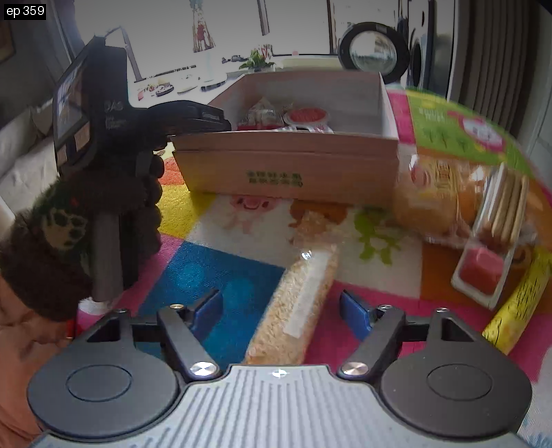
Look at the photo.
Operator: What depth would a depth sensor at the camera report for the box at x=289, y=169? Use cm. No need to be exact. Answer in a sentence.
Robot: The range from the camera to the box at x=289, y=169 is 20 centimetres.
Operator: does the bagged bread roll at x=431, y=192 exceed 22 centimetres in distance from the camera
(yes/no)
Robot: No.
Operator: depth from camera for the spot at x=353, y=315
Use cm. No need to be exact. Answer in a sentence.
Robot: Relative to the camera, the spot at x=353, y=315 sits at a depth of 11 centimetres.
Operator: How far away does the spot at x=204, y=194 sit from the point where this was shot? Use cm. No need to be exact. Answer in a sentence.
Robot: The spot at x=204, y=194 sits 24 centimetres from the camera.
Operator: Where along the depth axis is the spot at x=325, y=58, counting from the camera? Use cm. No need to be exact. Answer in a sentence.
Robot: The image puts the spot at x=325, y=58 at a depth of 208 centimetres.
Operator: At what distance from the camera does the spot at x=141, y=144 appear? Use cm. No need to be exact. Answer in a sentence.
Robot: The estimated depth of the spot at x=141, y=144 from the camera is 16 centimetres.
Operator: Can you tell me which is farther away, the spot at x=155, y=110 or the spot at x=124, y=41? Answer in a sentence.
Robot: Of the spot at x=155, y=110 and the spot at x=124, y=41, the one farther from the camera is the spot at x=124, y=41.
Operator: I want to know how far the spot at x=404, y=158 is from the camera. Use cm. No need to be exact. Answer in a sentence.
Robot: The range from the camera to the spot at x=404, y=158 is 25 centimetres.
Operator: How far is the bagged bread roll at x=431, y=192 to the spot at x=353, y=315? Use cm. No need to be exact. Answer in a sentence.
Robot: Going straight from the bagged bread roll at x=431, y=192 to the spot at x=353, y=315 covers 12 centimetres.
